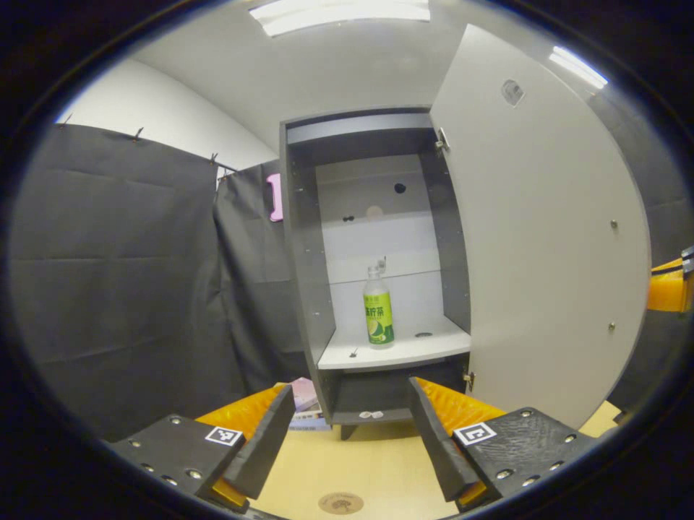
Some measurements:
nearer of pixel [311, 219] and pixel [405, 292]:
pixel [311, 219]
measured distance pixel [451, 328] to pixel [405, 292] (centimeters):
27.6
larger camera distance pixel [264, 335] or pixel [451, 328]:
pixel [264, 335]
